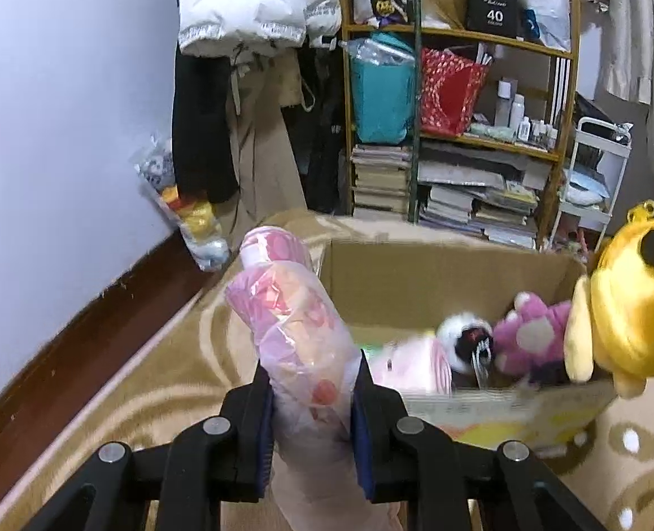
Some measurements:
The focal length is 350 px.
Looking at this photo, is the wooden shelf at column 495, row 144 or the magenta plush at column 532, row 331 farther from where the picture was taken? The wooden shelf is further away.
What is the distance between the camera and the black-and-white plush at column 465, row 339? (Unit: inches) About 11.6 inches.
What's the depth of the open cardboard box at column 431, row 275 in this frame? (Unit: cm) Approximately 30.4 centimetres.
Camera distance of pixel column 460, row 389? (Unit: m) The depth is 0.272 metres.
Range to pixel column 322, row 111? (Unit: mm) 1093 millimetres or so.
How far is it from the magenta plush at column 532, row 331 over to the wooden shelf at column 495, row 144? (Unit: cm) Approximately 83.1 centimetres.
